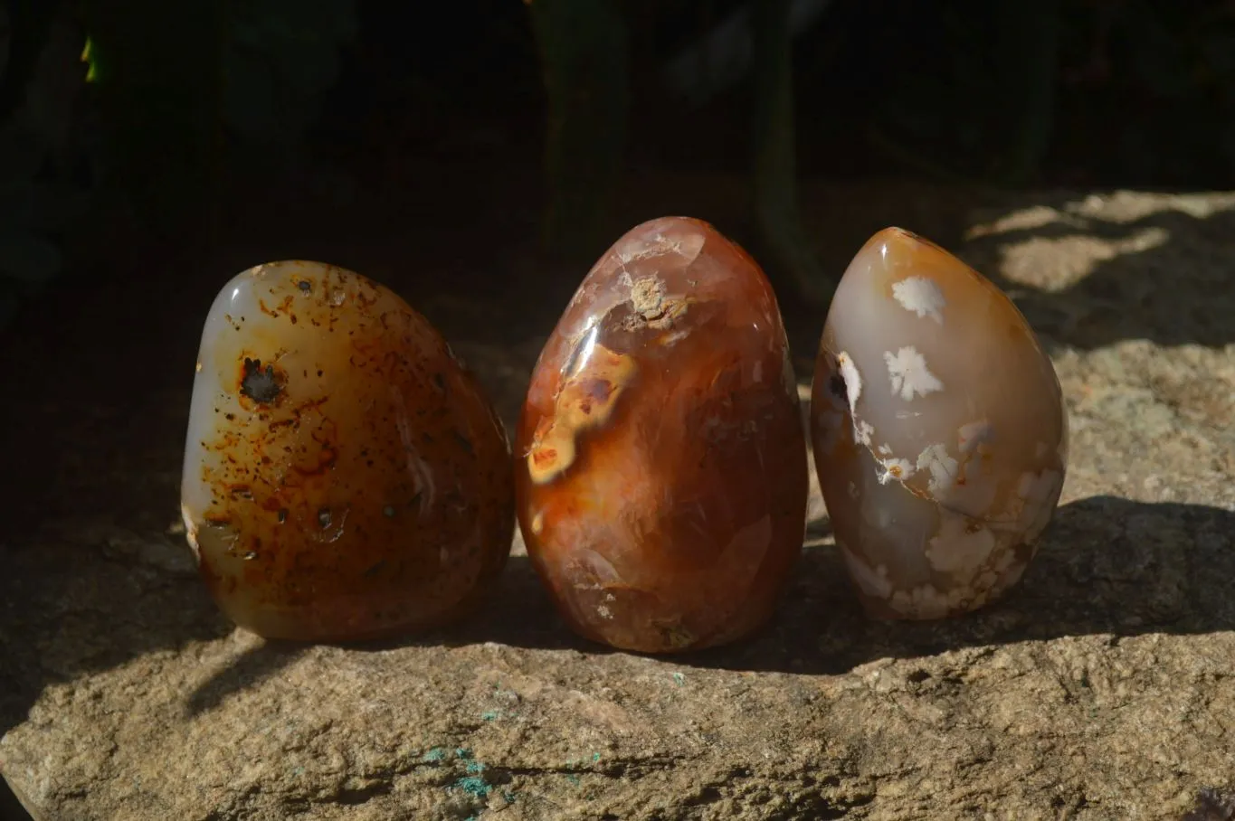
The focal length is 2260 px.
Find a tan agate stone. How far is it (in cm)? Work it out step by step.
Position in the image: (663, 447)
Endpoints: (656, 651), (674, 217)
Apparent span = √((674 - 656)² + (651 - 217)²) = 434 px
Real span ≈ 7.9 cm
Distance from the camera = focal length × real span / apparent span = 2260 × 7.9 / 434 = 41.1 cm
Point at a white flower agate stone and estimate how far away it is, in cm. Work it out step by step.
Position in the image: (933, 432)
Endpoints: (914, 236), (951, 614)
Apparent span = √((951 - 914)² + (614 - 236)²) = 380 px
Real span ≈ 7.0 cm
Distance from the camera = focal length × real span / apparent span = 2260 × 7.0 / 380 = 41.6 cm
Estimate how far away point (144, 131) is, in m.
0.53
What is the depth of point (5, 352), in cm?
54.4
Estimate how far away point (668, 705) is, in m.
0.41
